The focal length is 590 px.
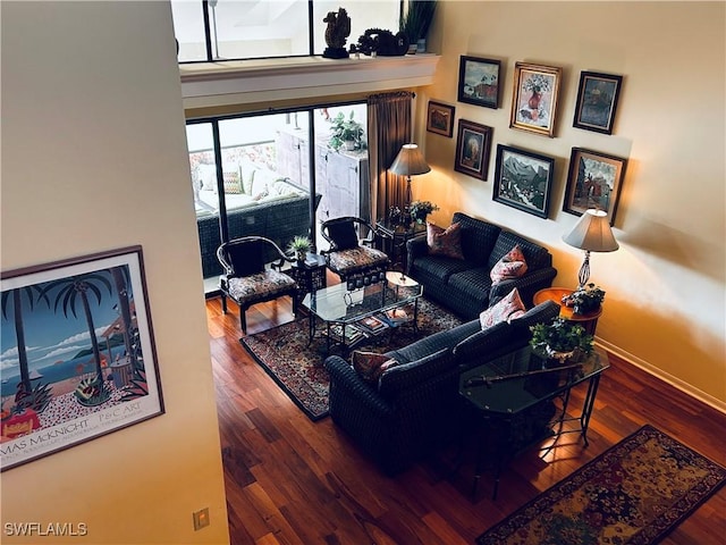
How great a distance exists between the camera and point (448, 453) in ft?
16.0

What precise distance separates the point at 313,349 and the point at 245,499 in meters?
2.03

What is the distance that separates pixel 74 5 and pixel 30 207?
0.78 metres

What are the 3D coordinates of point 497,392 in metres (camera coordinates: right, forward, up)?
(1.00, 4.40, -0.89)

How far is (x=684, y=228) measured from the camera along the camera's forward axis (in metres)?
5.33

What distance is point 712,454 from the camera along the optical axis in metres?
4.94

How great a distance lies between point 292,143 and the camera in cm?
716

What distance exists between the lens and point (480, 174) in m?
7.26

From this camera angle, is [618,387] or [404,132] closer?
[618,387]

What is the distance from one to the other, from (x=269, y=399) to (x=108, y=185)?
134 inches

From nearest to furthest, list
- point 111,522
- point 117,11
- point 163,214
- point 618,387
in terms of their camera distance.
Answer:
point 117,11 < point 163,214 < point 111,522 < point 618,387

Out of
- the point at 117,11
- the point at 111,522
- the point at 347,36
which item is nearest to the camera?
the point at 117,11

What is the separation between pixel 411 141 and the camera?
7.95 m

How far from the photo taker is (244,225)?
23.3 ft

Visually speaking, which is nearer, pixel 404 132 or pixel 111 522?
pixel 111 522

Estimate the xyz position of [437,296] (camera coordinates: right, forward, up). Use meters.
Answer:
(0.89, 7.08, -0.29)

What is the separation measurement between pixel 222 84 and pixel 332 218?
250 centimetres

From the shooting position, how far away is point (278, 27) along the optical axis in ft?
21.4

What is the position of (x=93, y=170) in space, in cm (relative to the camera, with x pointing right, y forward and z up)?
(-110, 241, 41)

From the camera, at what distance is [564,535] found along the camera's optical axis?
165 inches

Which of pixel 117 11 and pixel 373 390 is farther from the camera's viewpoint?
pixel 373 390

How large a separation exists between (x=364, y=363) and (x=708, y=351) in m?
3.22

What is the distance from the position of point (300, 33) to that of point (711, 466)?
19.3 feet
